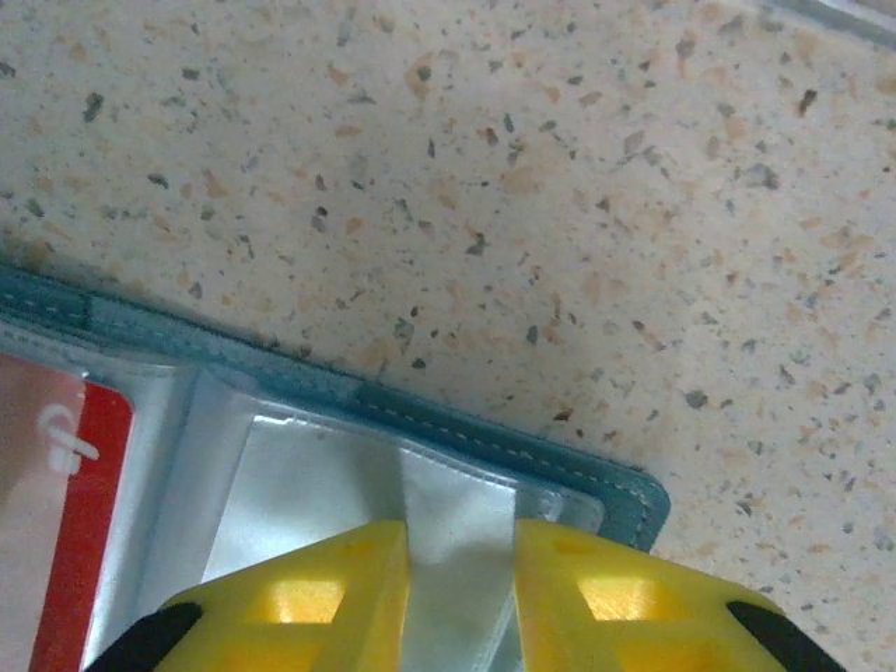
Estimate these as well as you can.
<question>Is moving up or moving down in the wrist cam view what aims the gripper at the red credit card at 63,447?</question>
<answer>up</answer>
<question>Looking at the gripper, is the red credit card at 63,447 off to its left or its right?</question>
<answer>left</answer>
